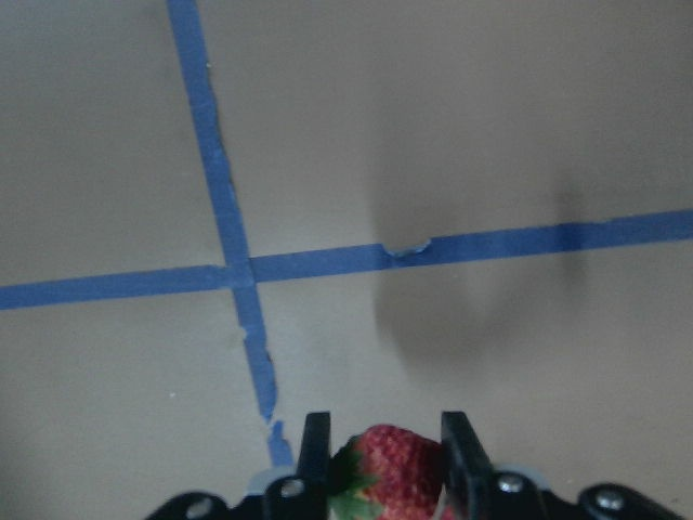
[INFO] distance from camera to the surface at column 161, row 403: 20.9 centimetres
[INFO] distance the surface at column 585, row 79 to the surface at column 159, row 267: 15.9 centimetres
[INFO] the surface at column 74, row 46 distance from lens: 17.1 centimetres
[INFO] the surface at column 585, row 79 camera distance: 15.3 centimetres
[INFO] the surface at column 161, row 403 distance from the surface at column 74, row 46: 13.9 centimetres
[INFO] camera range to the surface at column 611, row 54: 15.0 centimetres
